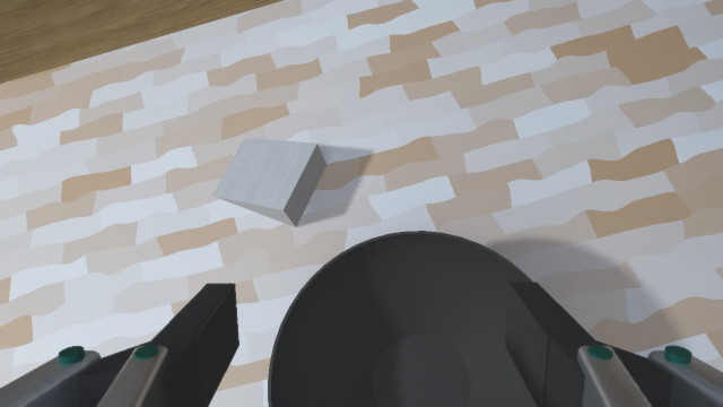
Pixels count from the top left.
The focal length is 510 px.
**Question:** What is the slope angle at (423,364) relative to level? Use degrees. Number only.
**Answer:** 0

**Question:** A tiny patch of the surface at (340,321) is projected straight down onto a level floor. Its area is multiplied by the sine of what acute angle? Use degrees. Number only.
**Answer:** 45

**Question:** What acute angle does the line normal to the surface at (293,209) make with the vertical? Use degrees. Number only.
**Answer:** 90

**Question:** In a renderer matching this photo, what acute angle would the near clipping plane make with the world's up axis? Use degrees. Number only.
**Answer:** 65

